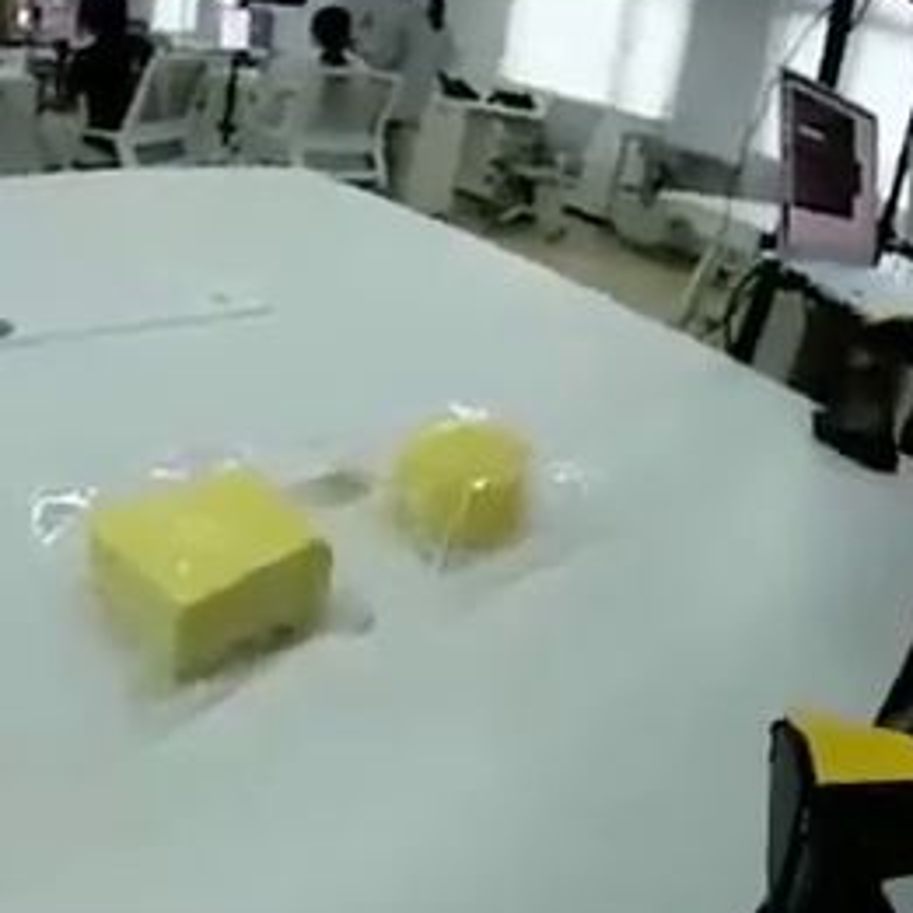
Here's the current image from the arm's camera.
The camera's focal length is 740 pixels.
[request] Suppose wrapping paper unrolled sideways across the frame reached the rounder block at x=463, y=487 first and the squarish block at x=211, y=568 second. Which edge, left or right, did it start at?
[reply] right
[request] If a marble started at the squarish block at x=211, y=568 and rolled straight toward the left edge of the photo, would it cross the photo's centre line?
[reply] no
